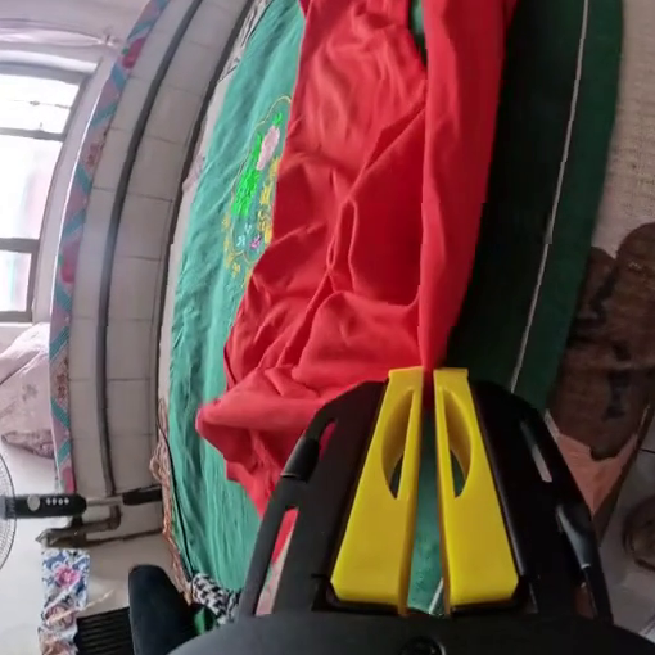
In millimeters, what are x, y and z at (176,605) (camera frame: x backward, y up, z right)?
(-600, -545, -360)

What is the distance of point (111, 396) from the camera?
183.3 cm

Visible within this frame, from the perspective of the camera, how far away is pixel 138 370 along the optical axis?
1919mm

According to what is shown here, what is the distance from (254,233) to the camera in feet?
2.386

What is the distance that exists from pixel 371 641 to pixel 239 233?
81.6cm

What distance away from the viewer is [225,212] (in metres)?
0.879

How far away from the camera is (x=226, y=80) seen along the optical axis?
1.181 m

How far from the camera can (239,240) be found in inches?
31.13

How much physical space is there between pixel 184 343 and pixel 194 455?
0.310 metres

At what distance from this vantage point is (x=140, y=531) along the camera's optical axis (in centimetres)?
198.0

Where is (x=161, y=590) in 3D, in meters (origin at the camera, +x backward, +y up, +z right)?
(-0.633, -0.533, -0.404)

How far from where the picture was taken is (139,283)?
186.8 cm

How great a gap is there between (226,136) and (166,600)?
1.114 meters

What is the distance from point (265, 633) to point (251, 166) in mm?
869

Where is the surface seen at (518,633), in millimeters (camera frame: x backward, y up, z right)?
(-37, -48, 27)

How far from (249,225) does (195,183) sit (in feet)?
2.020

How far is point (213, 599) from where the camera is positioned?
2.366ft
